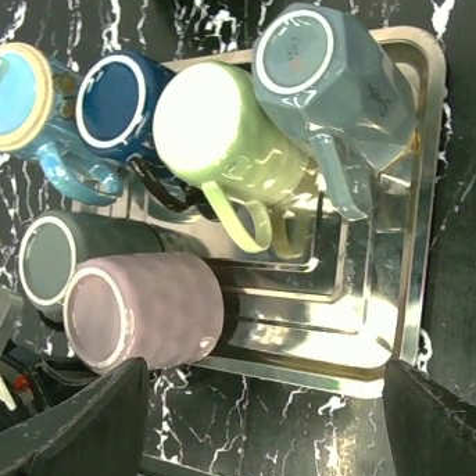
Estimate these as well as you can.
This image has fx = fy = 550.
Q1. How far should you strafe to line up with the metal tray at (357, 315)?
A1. Maybe 0.064 meters to the right.

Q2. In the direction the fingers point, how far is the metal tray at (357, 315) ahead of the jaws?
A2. About 0.162 meters along the axis.

